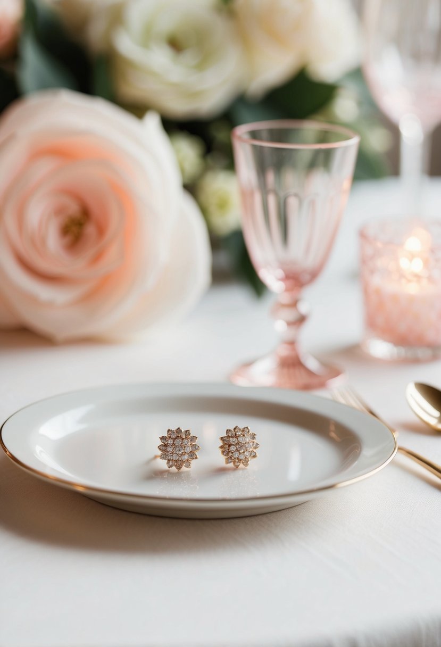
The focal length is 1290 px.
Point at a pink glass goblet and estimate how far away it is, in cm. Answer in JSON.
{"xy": [290, 229], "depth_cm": 58.3}
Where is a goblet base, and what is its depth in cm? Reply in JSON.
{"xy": [286, 372], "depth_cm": 58.9}
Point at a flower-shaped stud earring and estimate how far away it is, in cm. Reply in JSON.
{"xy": [179, 448], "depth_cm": 46.7}
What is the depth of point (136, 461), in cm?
47.4
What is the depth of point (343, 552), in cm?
43.4
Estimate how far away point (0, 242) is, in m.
0.62
